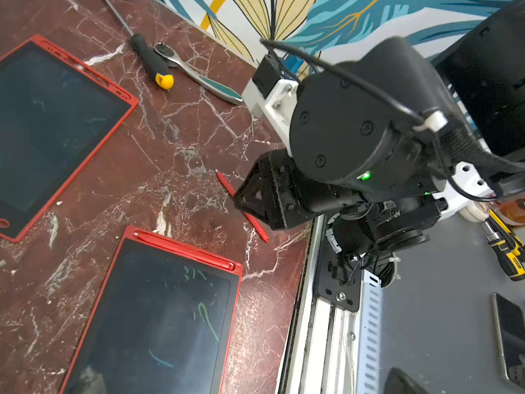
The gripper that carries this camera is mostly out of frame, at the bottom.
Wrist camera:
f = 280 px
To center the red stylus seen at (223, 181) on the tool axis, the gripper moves 27 millimetres left and 44 millimetres down.
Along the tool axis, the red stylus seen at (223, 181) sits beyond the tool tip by 313 millimetres.
